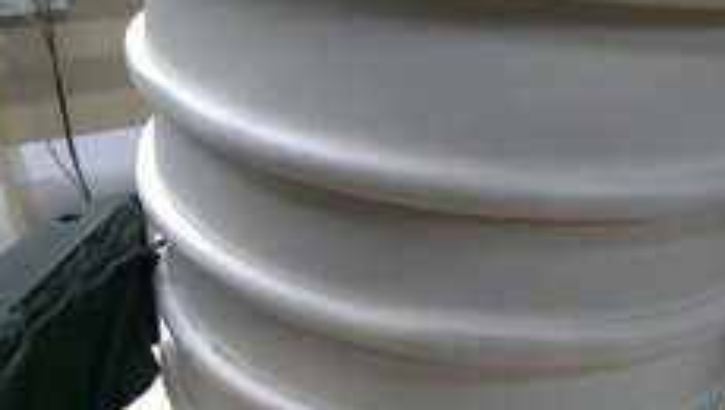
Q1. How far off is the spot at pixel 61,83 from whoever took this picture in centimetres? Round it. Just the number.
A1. 139

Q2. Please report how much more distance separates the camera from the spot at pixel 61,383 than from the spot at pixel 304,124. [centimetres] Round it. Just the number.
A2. 2

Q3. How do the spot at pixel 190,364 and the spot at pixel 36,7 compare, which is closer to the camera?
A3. spot at pixel 190,364

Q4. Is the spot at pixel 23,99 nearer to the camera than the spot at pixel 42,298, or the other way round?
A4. spot at pixel 42,298

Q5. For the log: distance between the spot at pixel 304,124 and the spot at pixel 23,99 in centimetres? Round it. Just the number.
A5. 151

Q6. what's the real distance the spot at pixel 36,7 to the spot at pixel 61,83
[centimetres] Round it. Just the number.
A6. 15

